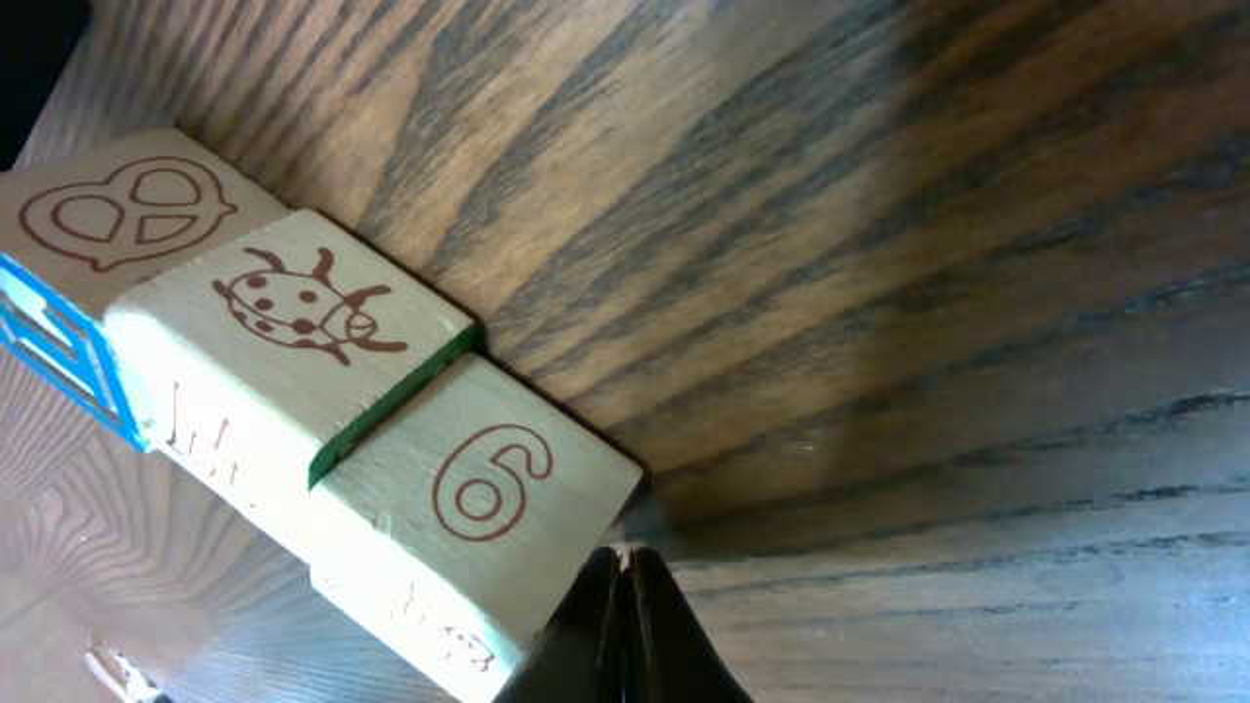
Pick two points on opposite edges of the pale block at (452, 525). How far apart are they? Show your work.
Real size ≈ 3.8 cm
Edge pixels: (375, 632), (542, 401)
Size in pixels = √((542 − 375)² + (632 − 401)²) = 285 px
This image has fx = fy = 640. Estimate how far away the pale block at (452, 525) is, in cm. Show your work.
Depth = focal length × real size / size in pixels = 640 × 3.8 / 285 = 8.5 cm
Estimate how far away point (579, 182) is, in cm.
6.8
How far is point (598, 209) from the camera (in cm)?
6.9
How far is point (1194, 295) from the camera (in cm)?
4.8
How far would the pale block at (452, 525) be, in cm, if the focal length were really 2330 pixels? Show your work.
Depth = focal length × real size / size in pixels = 2330 × 3.8 / 285 = 31.1 cm
